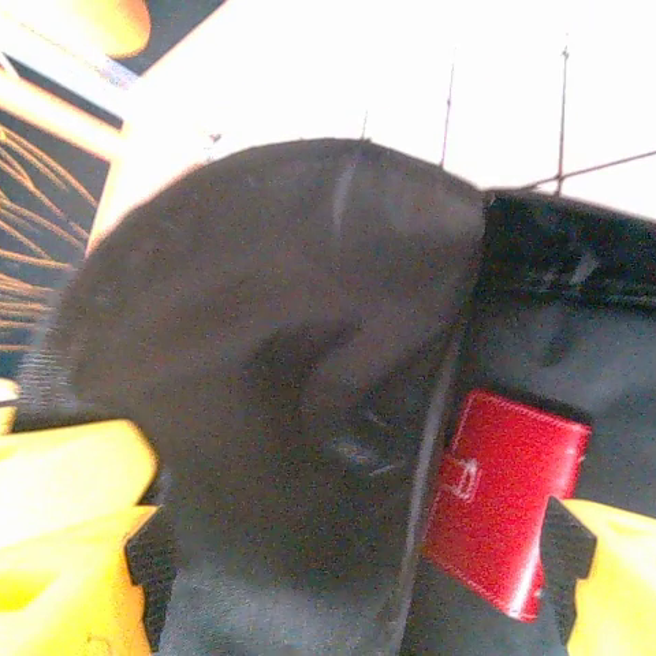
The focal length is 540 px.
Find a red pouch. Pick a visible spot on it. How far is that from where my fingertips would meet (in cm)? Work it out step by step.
Where the fingertips would meet: at (357, 532), depth: about 9.3 cm
Red pouch: at (514, 457), depth: about 30.3 cm
Ahead = object depth - fingertip depth = 30.3 - 9.3 = 21.0 cm
Right of the fingertips: about 9.3 cm
Down from the fingertips: about 3.5 cm
Straight-line distance = sqrt(ahead^2 + right^2 + down^2) = sqrt(21.0^2 + 9.3^2 + 3.5^2) = 23.2 cm
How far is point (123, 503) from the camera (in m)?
0.117
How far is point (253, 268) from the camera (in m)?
0.165
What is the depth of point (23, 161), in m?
0.640
